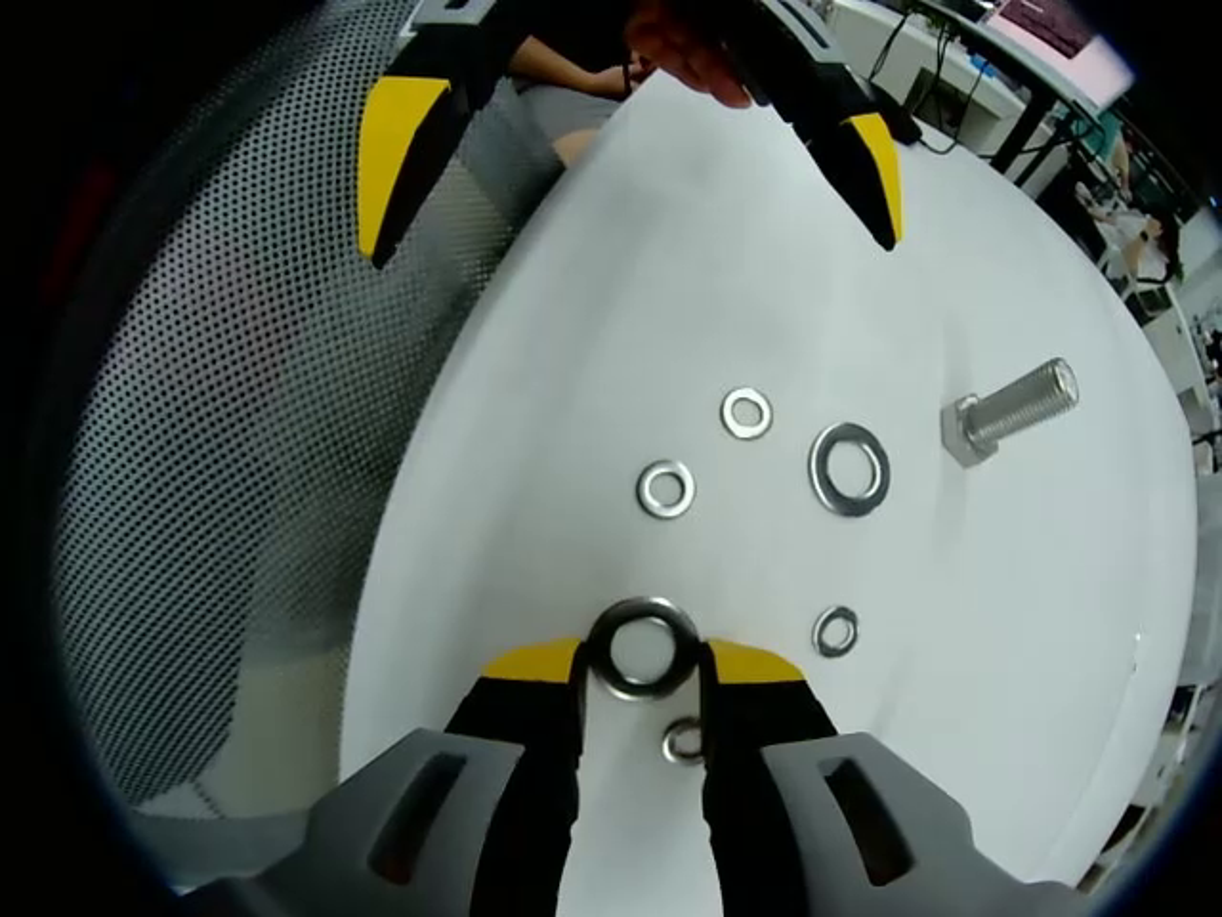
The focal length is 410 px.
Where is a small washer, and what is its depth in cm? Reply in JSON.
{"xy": [745, 430], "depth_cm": 13.7}
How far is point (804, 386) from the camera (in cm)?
14.2
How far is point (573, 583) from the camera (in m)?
0.128
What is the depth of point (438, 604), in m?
0.127
